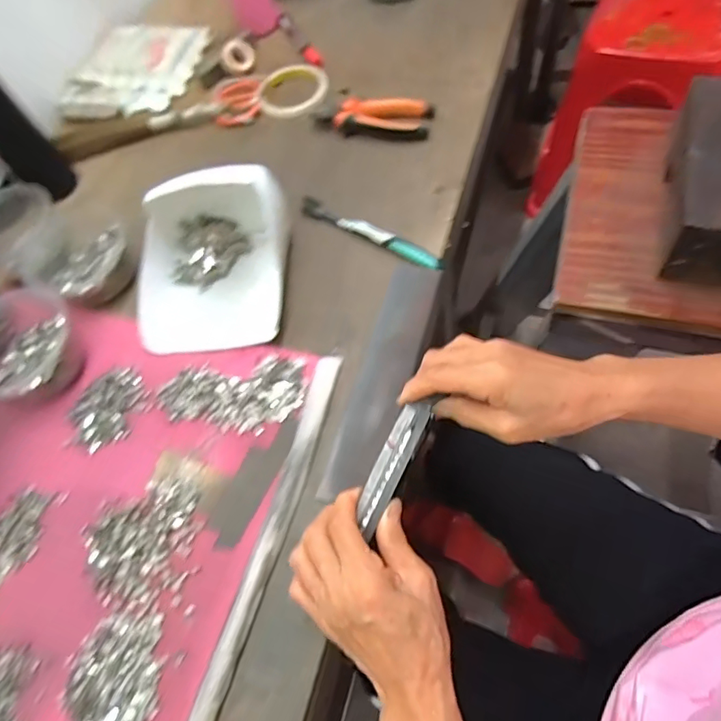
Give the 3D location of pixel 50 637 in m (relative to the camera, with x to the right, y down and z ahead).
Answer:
(-0.248, 0.222, 0.409)

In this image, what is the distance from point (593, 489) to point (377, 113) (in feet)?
1.638

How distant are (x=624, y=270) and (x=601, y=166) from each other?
15.0 centimetres

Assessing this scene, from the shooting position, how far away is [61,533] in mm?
446

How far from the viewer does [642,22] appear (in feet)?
3.484

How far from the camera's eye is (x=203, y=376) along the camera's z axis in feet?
1.614

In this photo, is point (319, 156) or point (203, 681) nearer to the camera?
point (203, 681)

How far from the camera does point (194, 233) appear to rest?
1.878 ft

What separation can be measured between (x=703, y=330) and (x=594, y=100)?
0.858 m

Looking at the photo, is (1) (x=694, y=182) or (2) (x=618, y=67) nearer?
(1) (x=694, y=182)

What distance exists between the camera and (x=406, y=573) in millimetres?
337

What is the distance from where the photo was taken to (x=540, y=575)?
0.567m

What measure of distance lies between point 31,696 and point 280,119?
0.650 m

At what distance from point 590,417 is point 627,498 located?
0.886ft

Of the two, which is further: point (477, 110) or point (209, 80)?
point (209, 80)

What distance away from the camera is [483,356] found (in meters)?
0.345

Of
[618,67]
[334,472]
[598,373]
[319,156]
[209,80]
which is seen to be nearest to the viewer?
[598,373]

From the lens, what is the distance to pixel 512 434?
34.6cm

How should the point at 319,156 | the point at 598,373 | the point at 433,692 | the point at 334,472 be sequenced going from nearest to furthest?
the point at 433,692
the point at 598,373
the point at 334,472
the point at 319,156

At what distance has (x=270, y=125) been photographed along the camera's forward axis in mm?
663

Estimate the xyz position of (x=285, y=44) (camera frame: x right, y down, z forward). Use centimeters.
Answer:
(-11.1, -46.6, 75.0)

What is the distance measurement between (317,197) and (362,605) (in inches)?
17.10

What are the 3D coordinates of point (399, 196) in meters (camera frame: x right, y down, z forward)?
(0.044, -0.186, 0.578)
